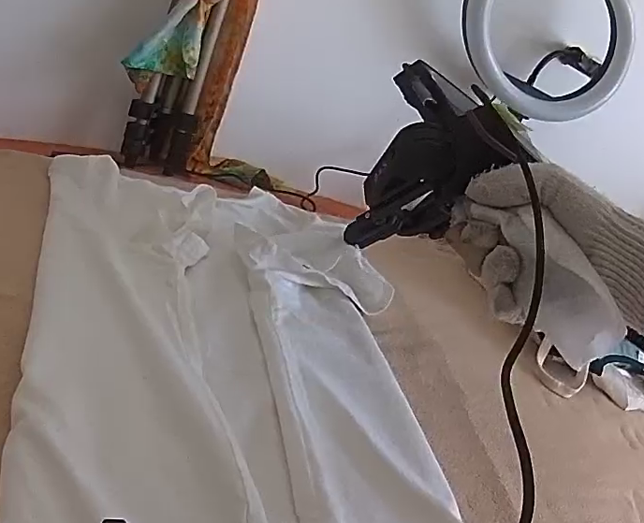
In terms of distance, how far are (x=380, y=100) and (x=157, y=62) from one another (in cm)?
29.0

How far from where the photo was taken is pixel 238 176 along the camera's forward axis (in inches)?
26.23

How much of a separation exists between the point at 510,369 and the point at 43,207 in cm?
41.5

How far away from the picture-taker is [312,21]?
0.65m

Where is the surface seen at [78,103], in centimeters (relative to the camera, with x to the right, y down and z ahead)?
(-27.1, -19.5, 61.1)

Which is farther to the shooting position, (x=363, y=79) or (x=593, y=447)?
(x=363, y=79)

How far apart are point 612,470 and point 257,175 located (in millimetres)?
491

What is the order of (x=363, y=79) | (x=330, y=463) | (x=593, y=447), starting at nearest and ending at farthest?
(x=330, y=463) → (x=593, y=447) → (x=363, y=79)

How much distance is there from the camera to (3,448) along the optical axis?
0.21 meters

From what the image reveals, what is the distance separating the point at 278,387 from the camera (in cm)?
31.5

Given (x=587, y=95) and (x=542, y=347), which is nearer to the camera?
(x=542, y=347)

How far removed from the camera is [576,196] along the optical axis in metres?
0.33

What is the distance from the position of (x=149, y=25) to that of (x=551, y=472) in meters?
0.59

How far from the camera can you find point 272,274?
0.44 metres

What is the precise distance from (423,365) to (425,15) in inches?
18.83

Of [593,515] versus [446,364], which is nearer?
[593,515]

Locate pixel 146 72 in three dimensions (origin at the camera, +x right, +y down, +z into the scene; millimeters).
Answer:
(-174, -207, 569)

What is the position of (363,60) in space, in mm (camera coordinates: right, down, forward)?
(61, -253, 692)

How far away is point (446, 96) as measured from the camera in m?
0.39

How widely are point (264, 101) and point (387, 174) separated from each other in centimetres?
32.5

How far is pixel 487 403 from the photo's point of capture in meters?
0.41

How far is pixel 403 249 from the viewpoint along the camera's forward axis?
0.66 metres

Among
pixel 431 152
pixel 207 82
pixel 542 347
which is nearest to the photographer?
pixel 431 152
